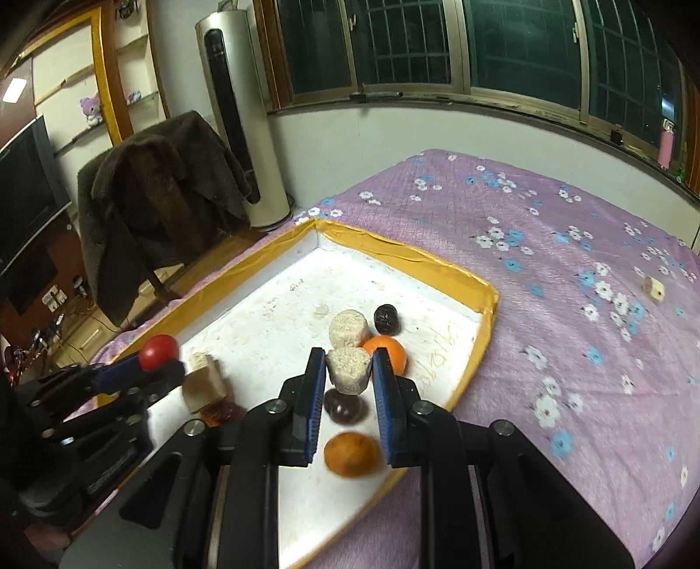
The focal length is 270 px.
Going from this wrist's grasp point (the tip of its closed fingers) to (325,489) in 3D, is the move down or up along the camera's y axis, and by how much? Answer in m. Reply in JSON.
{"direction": "down", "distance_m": 0.086}

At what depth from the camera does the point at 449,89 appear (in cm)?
95.1

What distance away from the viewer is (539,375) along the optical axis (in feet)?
0.53

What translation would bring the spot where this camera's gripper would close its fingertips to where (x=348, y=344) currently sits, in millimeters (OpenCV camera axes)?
(0, 3, 58)

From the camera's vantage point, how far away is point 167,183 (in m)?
0.67

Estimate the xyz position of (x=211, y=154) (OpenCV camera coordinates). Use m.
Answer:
(-0.461, -0.455, 0.751)

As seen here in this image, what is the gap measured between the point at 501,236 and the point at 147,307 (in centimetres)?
169.1

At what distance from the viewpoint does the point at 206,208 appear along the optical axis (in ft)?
2.78

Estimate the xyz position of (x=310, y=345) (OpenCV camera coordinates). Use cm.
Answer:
(-3.0, 4.6, 21.6)

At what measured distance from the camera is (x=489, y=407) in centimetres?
15.7

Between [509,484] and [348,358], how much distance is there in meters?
0.08

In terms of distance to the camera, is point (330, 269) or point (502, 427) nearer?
point (502, 427)

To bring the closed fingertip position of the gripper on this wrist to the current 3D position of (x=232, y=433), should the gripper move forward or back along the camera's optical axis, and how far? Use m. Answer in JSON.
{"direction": "back", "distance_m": 0.060}

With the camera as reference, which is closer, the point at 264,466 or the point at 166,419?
the point at 264,466

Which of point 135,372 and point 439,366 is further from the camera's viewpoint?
point 439,366

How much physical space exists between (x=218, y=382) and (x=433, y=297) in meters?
0.19

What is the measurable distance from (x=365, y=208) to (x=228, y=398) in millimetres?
289

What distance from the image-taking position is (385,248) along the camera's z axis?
254 millimetres

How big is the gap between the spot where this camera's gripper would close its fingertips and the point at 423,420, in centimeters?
6.3

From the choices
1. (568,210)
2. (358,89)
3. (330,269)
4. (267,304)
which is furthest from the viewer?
(358,89)

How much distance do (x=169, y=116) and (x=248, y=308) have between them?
5.625 feet

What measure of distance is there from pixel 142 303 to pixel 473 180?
1620 millimetres

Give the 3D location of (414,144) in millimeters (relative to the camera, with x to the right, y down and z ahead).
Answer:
(337, -718, 1174)

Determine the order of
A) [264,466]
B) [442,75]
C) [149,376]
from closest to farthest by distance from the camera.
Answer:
1. [264,466]
2. [149,376]
3. [442,75]

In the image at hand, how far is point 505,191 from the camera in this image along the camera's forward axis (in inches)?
14.40

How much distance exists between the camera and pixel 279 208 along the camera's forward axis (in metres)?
1.85

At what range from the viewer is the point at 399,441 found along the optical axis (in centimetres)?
6.5
